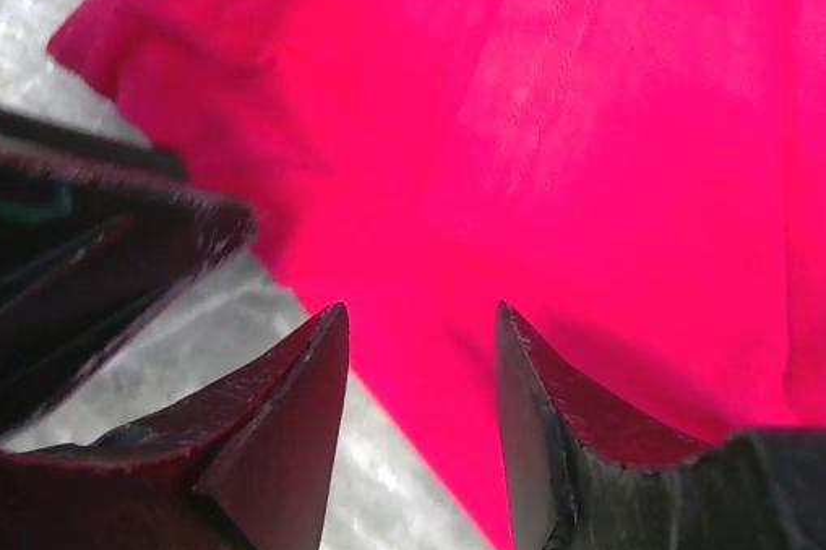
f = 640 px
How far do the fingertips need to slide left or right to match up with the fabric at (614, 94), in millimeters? 48 mm right
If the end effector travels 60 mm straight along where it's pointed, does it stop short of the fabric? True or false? false
